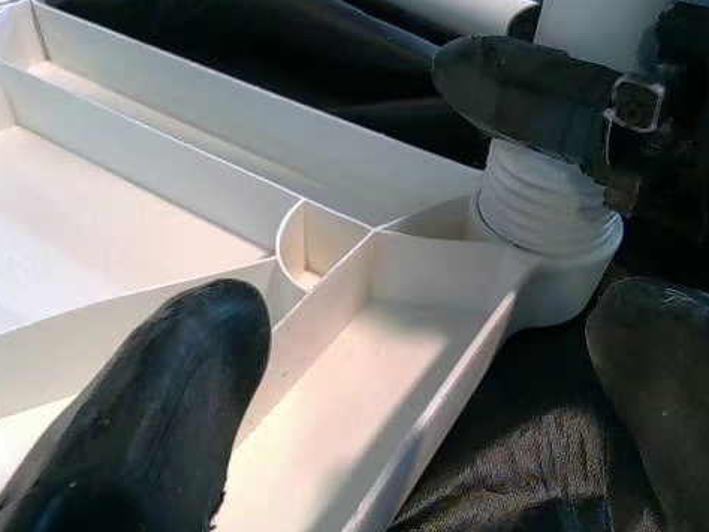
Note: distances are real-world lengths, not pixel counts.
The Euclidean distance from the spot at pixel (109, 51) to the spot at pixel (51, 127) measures 4.9 cm.
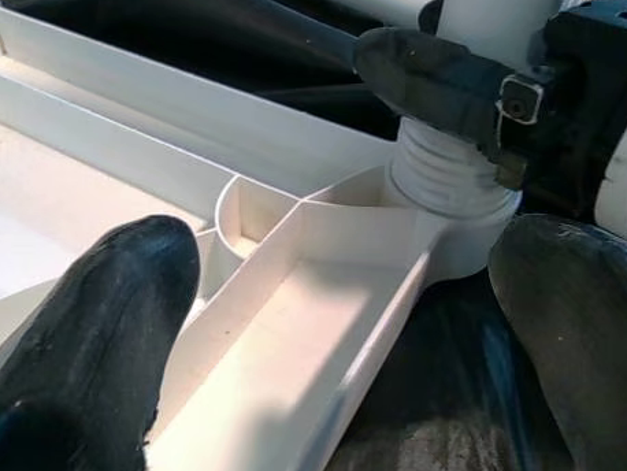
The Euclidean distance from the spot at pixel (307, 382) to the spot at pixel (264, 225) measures 6.5 cm.
